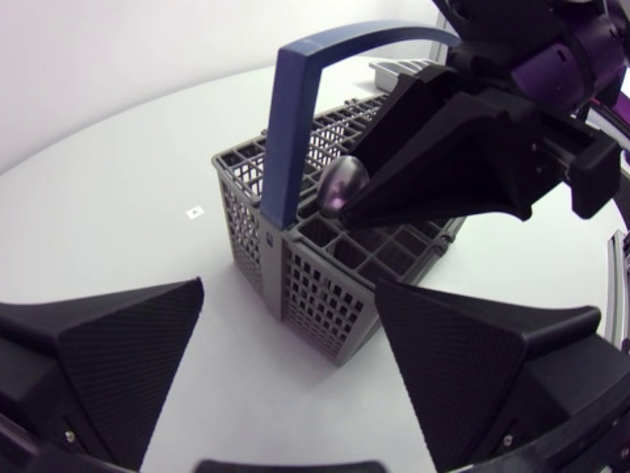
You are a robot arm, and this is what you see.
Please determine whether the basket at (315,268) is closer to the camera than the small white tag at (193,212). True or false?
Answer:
true
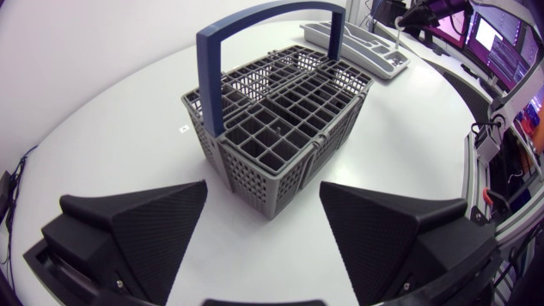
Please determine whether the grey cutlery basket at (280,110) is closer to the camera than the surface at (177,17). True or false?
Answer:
true
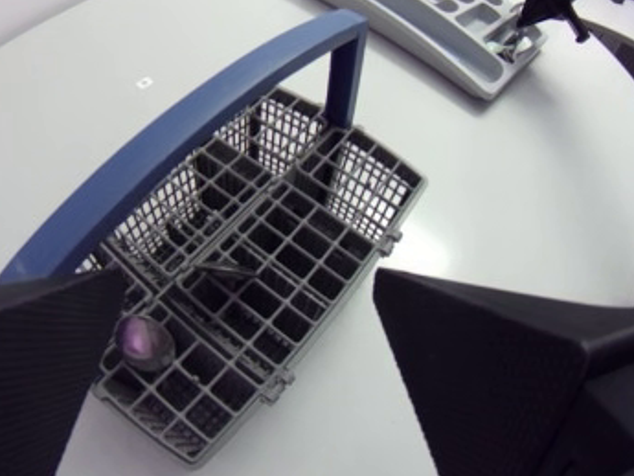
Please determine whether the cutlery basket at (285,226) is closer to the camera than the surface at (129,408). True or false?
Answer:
false
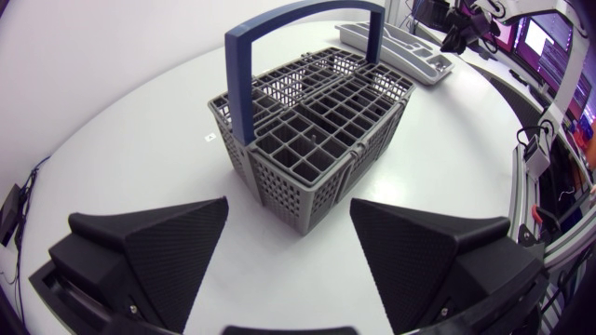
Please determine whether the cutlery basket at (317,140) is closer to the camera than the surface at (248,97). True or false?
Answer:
false
